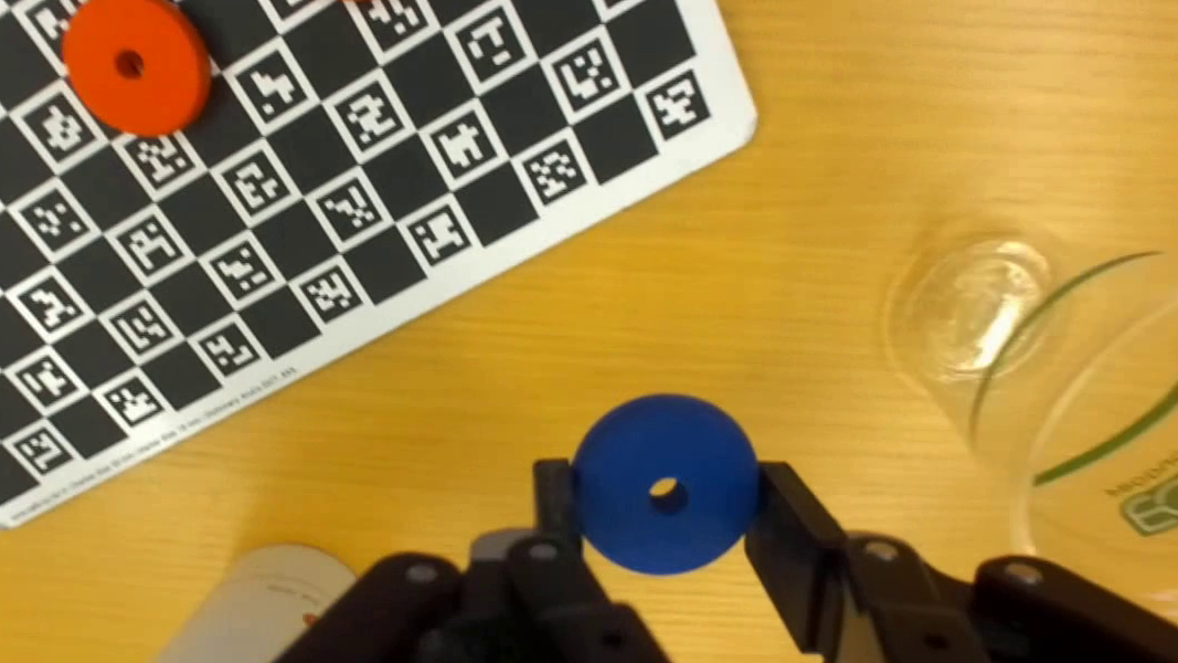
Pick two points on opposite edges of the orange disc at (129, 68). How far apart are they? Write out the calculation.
Physical span: about 3.7 cm
Endpoints: (67, 68), (209, 68)
Span in pixels = 209 - 67 = 142 px
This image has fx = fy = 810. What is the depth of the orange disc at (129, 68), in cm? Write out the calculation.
Distance from the camera = focal length * physical span / span in pixels = 810 * 3.7 / 142 = 21.1 cm
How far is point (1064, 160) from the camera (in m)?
0.25
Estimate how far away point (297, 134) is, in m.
0.24
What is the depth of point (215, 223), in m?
0.25
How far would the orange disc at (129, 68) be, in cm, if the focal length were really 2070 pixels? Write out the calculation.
Distance from the camera = focal length * physical span / span in pixels = 2070 * 3.7 / 142 = 53.9 cm
